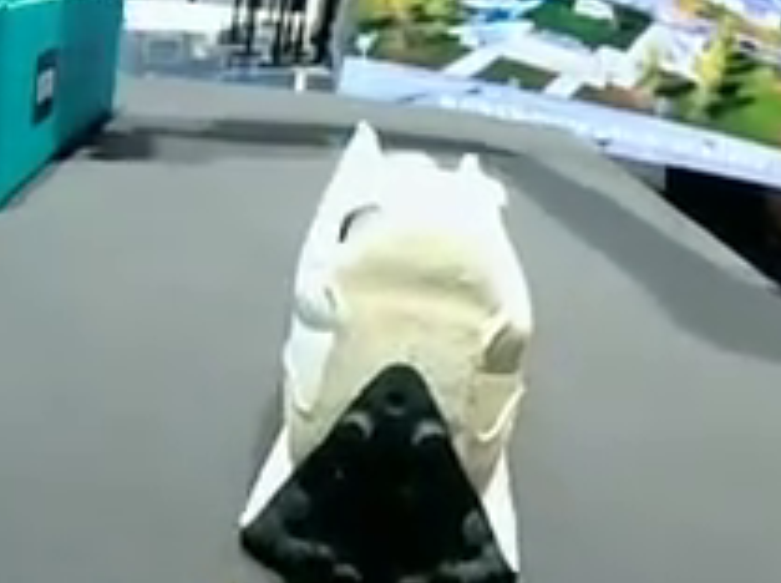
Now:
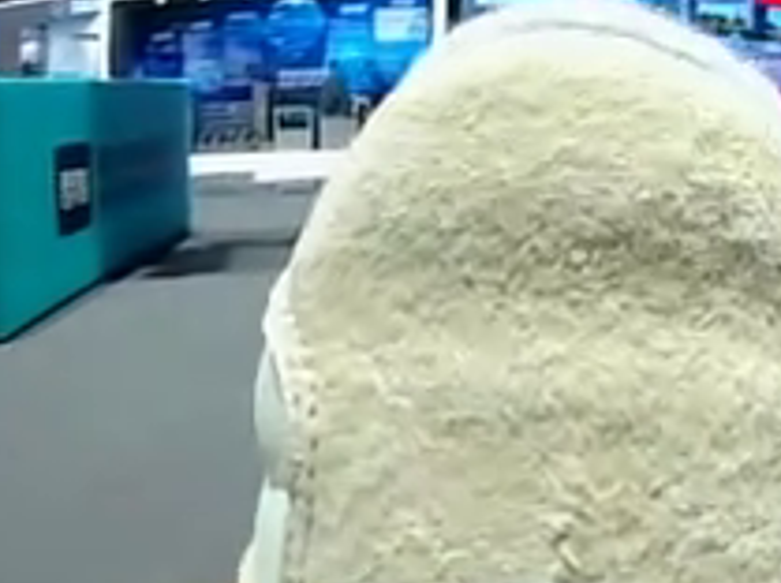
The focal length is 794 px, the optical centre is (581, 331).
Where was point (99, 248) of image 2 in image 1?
[54, 131]
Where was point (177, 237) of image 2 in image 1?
[104, 118]
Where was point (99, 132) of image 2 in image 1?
[65, 38]
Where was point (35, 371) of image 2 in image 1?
[29, 241]
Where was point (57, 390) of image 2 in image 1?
[53, 258]
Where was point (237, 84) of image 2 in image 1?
out of view
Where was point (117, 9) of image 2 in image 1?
out of view
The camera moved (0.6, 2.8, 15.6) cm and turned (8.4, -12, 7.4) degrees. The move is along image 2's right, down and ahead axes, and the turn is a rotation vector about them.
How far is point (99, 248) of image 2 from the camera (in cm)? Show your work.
Match in image 1: (54, 131)
Lens distortion: too large to triangulate
Estimated depth ~ 46.3 cm
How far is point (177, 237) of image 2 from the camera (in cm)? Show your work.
Match in image 1: (104, 118)
Lens distortion: too large to triangulate
Estimated depth ~ 62.5 cm
